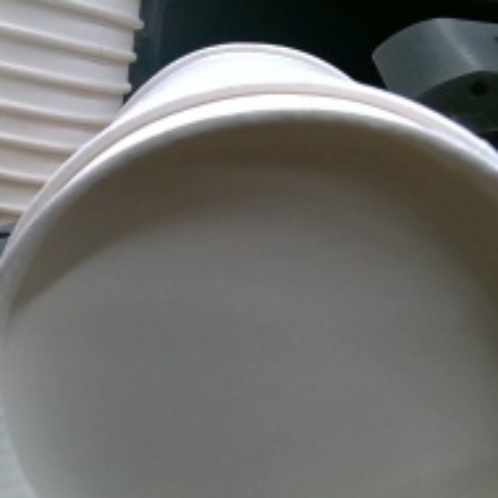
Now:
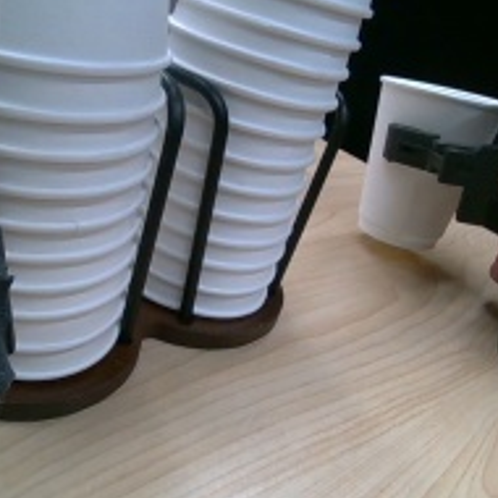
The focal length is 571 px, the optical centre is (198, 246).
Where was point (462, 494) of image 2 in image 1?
out of view
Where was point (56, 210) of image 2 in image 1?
out of view
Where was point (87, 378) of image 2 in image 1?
out of view
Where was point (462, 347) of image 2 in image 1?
hidden
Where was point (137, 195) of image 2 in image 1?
out of view
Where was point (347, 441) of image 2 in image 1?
out of view
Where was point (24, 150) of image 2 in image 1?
out of view
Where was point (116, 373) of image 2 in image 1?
out of view
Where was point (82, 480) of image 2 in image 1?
out of view
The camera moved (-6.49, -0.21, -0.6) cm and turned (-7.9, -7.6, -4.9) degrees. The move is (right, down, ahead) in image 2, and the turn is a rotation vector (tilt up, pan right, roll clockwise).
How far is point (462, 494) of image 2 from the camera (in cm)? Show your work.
Same point in image 1: out of view, so can't triangulate
Estimated depth ≈ 24.5 cm
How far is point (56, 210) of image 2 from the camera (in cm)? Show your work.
Same point in image 1: out of view, so can't triangulate
Estimated depth ≈ 19.1 cm
